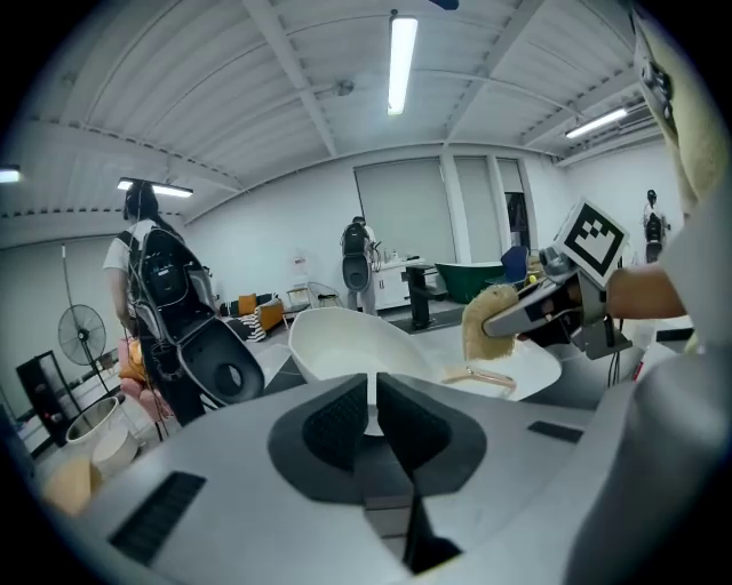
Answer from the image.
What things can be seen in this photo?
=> There are people wearing backpack-like gear, a standing fan, a white basin, a green bathtub, ceiling lights, a black-and-white square marker and a fluffy tan object held by a gripper.
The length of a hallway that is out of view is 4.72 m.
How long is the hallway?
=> 4.72 m
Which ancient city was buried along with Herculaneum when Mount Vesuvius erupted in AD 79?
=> Pompeii was buried in that eruption.
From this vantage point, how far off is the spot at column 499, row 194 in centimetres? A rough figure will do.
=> 249
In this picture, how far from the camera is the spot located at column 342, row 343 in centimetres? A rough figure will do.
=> 41
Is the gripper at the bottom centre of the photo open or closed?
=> The two dark fingers are nearly together, with only a narrow gap between them.
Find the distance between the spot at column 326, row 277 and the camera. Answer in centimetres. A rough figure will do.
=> 291
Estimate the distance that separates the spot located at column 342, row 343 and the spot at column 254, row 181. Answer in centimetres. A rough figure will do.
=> 352
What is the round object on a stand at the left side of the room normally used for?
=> Blowing air to cool people
